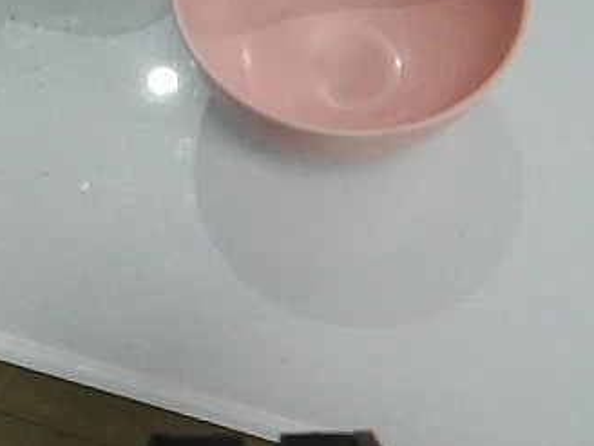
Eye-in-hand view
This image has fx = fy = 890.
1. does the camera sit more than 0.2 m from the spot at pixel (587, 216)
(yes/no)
yes
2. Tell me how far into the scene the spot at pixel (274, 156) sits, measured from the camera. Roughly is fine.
approx. 0.37 m
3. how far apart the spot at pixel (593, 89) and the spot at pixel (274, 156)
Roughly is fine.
approx. 0.14 m
